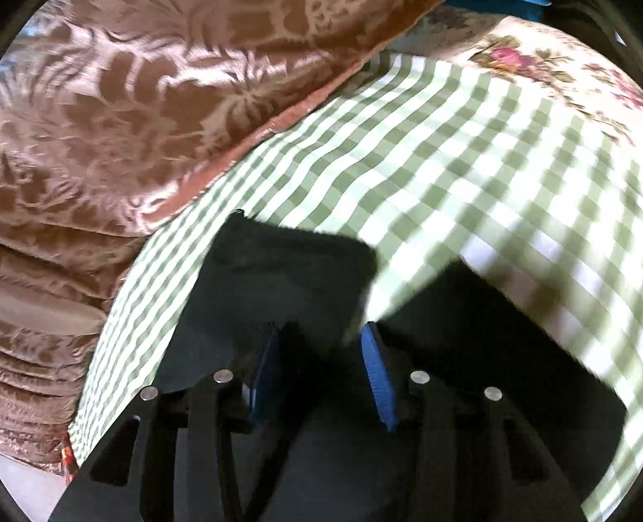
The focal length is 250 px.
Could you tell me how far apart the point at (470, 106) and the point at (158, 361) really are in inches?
14.4
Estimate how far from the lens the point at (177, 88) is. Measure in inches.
6.3
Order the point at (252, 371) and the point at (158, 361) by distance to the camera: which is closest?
point at (252, 371)
